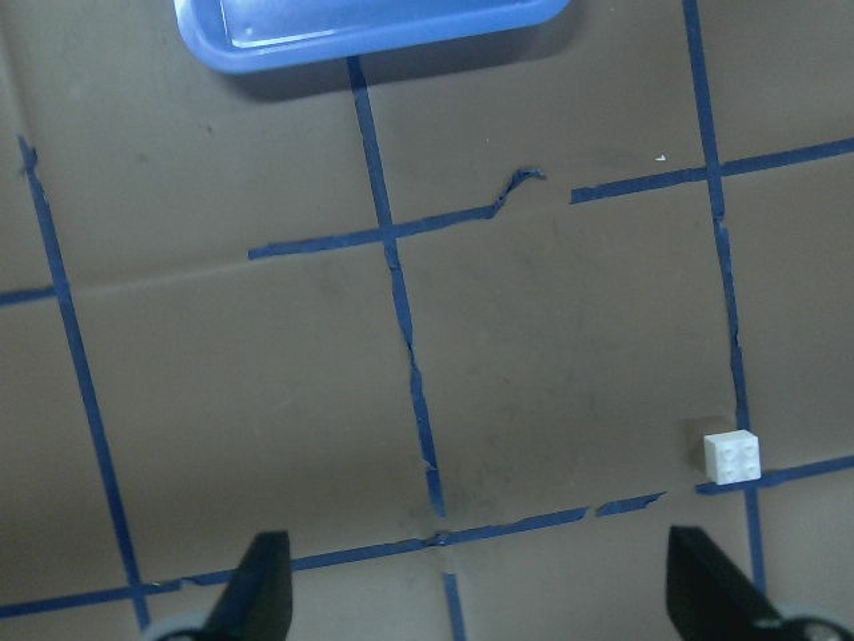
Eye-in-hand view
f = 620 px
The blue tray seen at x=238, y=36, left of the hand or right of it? The blue tray seen at x=238, y=36 is positioned to the gripper's left.
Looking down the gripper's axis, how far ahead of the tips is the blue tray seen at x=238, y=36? The along-axis distance from the fingertips to the blue tray seen at x=238, y=36 works out to 29.7 centimeters.
